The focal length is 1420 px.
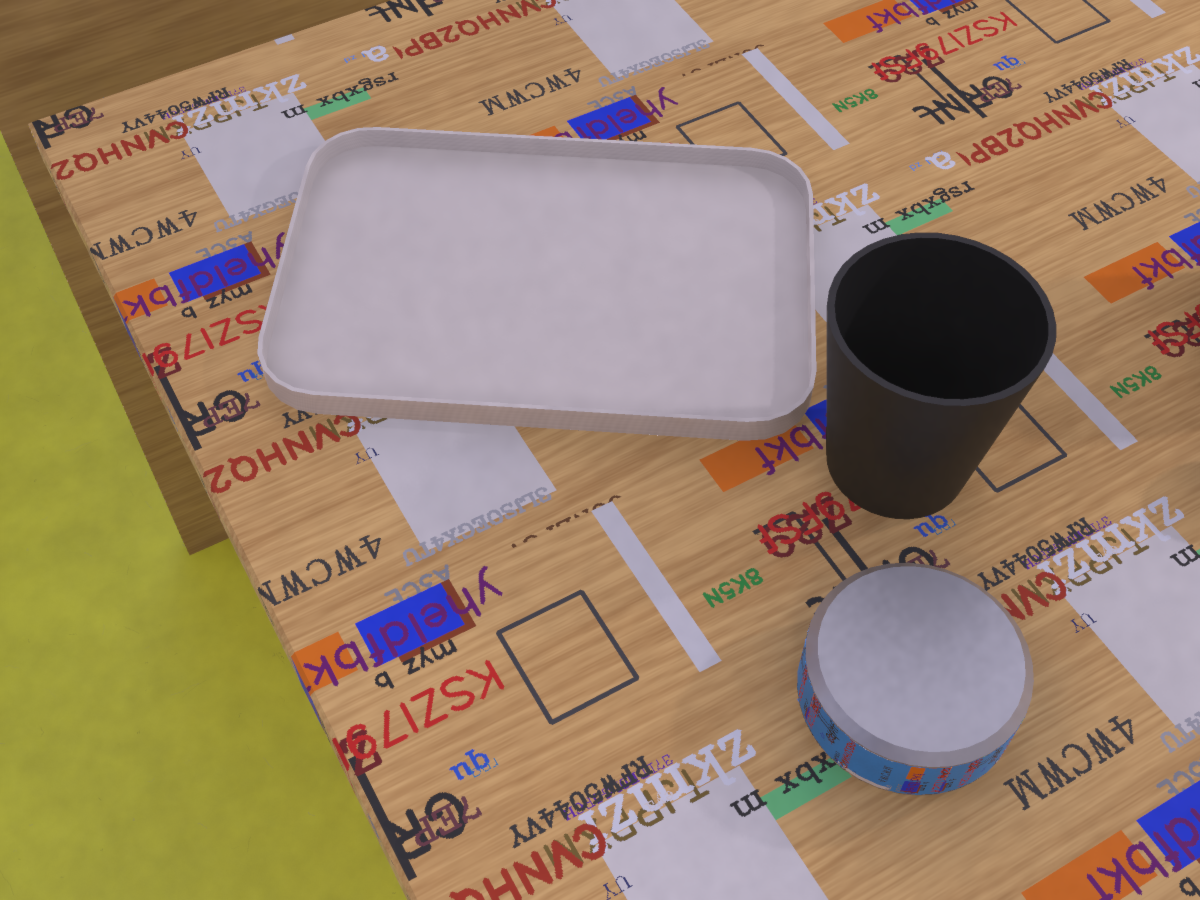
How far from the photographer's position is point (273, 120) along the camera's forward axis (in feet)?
2.447

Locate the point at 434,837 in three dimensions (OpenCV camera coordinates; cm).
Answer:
(-6.1, 14.3, 52.3)

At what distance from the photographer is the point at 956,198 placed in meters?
0.716

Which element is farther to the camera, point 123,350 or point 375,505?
point 123,350

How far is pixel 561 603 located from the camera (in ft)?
1.902

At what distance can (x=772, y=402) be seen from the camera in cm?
63.6

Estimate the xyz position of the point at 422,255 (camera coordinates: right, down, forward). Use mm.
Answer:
(-86, -94, 687)

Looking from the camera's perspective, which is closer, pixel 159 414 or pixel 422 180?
pixel 422 180

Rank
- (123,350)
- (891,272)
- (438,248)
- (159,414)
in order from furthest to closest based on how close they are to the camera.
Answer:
(159,414) → (123,350) → (438,248) → (891,272)

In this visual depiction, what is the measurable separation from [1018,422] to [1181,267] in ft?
0.440

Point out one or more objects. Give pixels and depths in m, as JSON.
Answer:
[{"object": "can", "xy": [914, 678], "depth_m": 0.523}, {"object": "cup", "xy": [930, 346], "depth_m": 0.606}]

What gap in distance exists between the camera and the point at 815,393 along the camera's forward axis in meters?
0.643

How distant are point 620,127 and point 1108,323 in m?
0.265

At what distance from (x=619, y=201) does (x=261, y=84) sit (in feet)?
0.695

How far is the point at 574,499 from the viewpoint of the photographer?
0.609m

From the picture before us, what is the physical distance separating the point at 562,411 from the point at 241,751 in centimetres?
85.7

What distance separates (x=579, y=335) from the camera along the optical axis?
2.160 ft

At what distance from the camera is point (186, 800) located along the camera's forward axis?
52.08 inches
